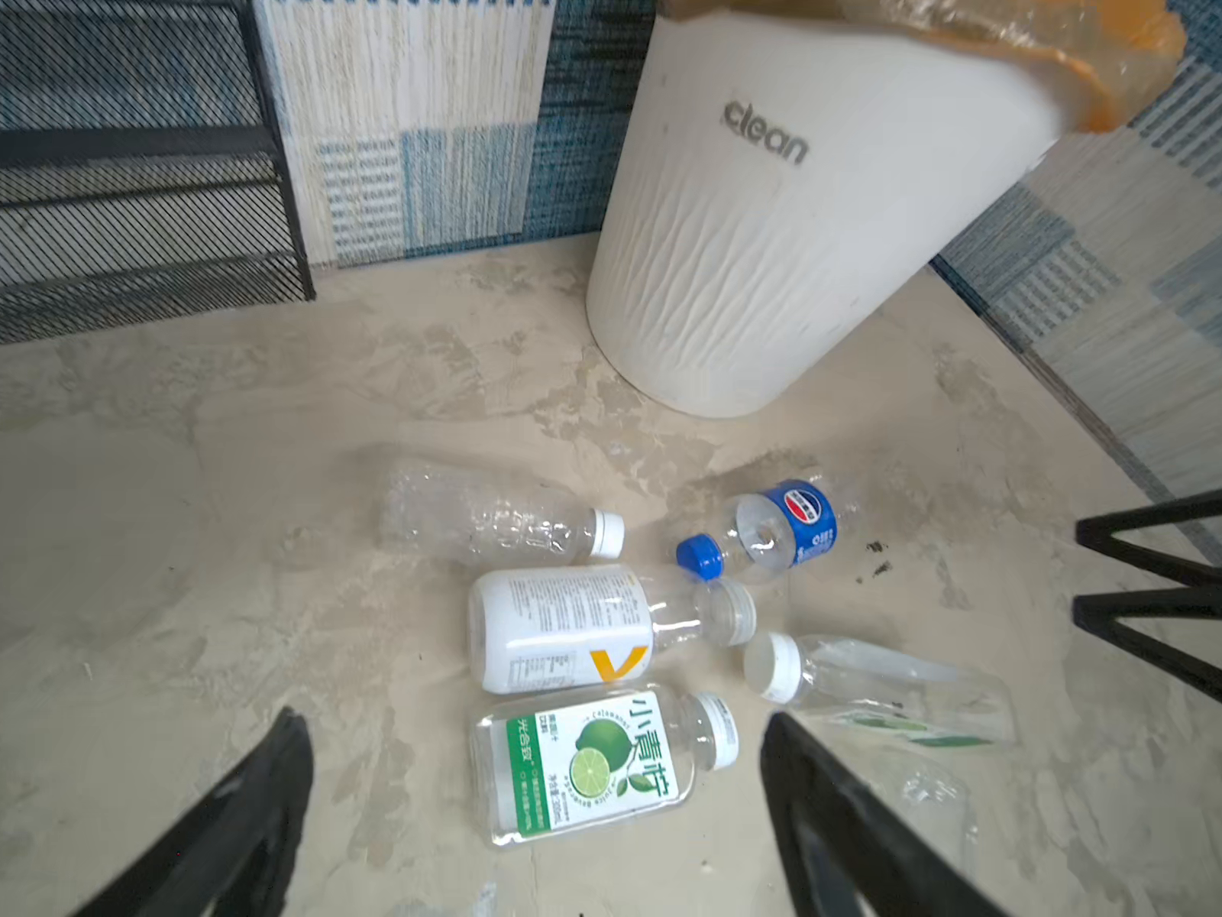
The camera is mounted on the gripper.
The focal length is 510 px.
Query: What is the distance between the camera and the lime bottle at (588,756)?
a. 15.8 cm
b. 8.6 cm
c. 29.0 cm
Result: c. 29.0 cm
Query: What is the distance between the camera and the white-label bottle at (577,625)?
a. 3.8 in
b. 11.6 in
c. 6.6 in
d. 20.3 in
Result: b. 11.6 in
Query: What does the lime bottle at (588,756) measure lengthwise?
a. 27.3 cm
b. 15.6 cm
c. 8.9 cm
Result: b. 15.6 cm
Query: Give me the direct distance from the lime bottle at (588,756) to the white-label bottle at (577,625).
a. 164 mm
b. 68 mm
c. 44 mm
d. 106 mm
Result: b. 68 mm
